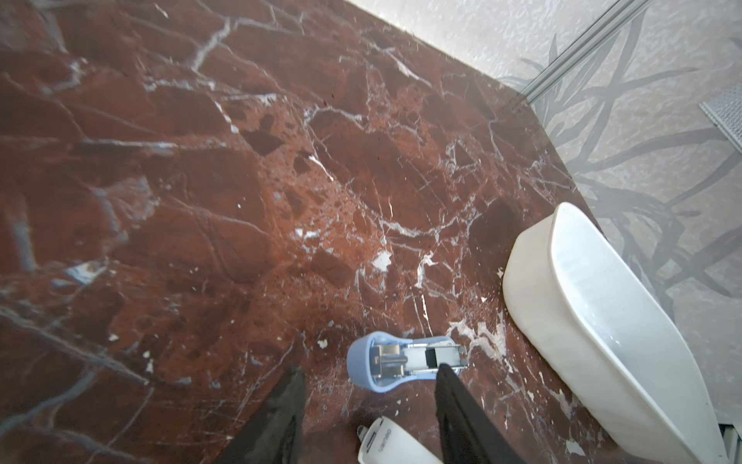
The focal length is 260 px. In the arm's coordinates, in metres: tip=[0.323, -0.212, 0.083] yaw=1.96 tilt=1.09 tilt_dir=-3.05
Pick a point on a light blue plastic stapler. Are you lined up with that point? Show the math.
Light blue plastic stapler: at (387, 361)
Spot straight below the gripper: (304, 390)
Offset right in the image: about 0.035 m
Offset up in the image: about 0.013 m
Image right, in the arm's axes = (cos(yaw), sin(yaw)) = (cos(1.96), sin(1.96)) = (-0.379, 0.925)
Image up, in the arm's axes = (-sin(yaw), cos(yaw)) = (-0.925, -0.379)
Move = offset right * image right + offset up * image up = 0.035 * (-0.379, 0.925) + 0.013 * (-0.925, -0.379) = (-0.025, 0.027) m
Goal = tip + move = (0.323, -0.212) + (-0.025, 0.027) = (0.298, -0.185) m
Distance to move = sqrt((-0.025)^2 + 0.027^2) = 0.037 m
Lined up (within 0.02 m)? 0.037 >= 0.02, so no
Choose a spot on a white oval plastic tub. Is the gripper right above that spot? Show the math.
White oval plastic tub: at (635, 356)
Spot straight below the gripper: (304, 390)
Offset right in the image: about 0.423 m
Offset up in the image: about 0.035 m
Image right, in the arm's axes = (cos(yaw), sin(yaw)) = (cos(1.96), sin(1.96)) = (-0.379, 0.925)
Image up, in the arm's axes = (-sin(yaw), cos(yaw)) = (-0.925, -0.379)
Move = offset right * image right + offset up * image up = 0.423 * (-0.379, 0.925) + 0.035 * (-0.925, -0.379) = (-0.193, 0.378) m
Goal = tip + move = (0.323, -0.212) + (-0.193, 0.378) = (0.130, 0.166) m
Distance to move = sqrt((-0.193)^2 + 0.378^2) = 0.424 m
Lined up (within 0.02 m)? 0.424 >= 0.02, so no
